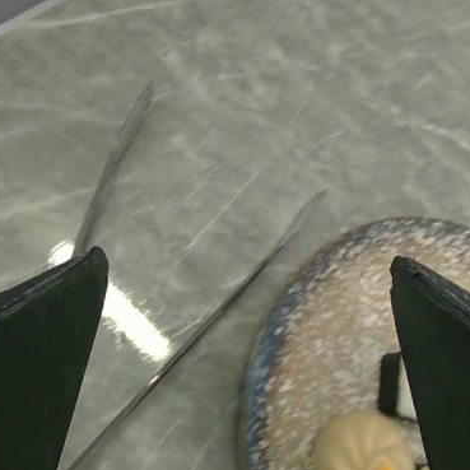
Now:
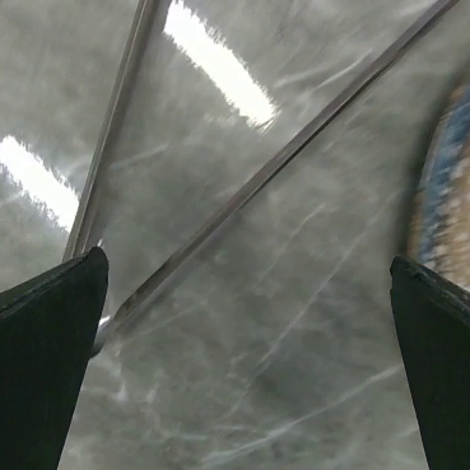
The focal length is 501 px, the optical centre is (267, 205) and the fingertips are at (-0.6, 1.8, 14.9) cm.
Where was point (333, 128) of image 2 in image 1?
[185, 362]
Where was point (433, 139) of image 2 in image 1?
[248, 365]
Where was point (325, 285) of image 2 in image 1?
out of view
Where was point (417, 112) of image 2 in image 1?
[241, 348]
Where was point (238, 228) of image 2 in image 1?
[117, 443]
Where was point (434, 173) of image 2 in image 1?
[251, 388]
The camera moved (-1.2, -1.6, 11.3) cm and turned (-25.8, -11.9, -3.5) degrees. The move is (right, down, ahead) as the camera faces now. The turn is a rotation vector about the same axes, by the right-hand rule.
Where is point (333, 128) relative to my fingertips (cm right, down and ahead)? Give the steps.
Match in image 1: (185, 362)
Lens distortion: small
Corrected for the turn = (185, 362) rotated by (25.8, 11.9, 3.5) degrees = (290, 128)
Disparity in x = 290 - 333 = -43 px
Pixels from centre = 290 - 267 = 23 px
Depth = (focal length * move right - pixels from centre * move ahead) / disparity = (501 * (-1.2) - 23 * 11.3) / (-43) = (-601.2 - 259.9) / (-43) = -861.1 / (-43) = 20.0 cm
Right of the camera = (x - centre x) * depth / focal length = (333 - 267) * 20.0 / 501 = 2.6 cm
Down from the camera = (y - centre y) * depth / focal length = (128 - 205) * 20.0 / 501 = -3.1 cm
Offset = (right, down, depth) - fingertips = (2.6, -3.1, 20.0) - (-0.6, 1.8, 14.9) = (3.2, -4.9, 5.1) cm
Would closing now pinch that exact spot? no
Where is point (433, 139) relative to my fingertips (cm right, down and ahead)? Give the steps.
Match in image 1: (248, 365)
Lens distortion: small
Corrected for the turn = (248, 365) rotated by (25.8, 11.9, 3.5) degrees = (351, 135)
Disparity in x = 351 - 433 = -82 px
Pixels from centre = 351 - 267 = 84 px
Depth = (focal length * move right - pixels from centre * move ahead) / disparity = (501 * (-1.2) - 84 * 11.3) / (-82) = (-601.2 - 949.2) / (-82) = -1550.4 / (-82) = 18.9 cm
Right of the camera = (x - centre x) * depth / focal length = (433 - 267) * 18.9 / 501 = 6.3 cm
Down from the camera = (y - centre y) * depth / focal length = (139 - 205) * 18.9 / 501 = -2.5 cm
Offset = (right, down, depth) - fingertips = (6.3, -2.5, 18.9) - (-0.6, 1.8, 14.9) = (6.9, -4.3, 4.0) cm
Would closing now pinch that exact spot? no
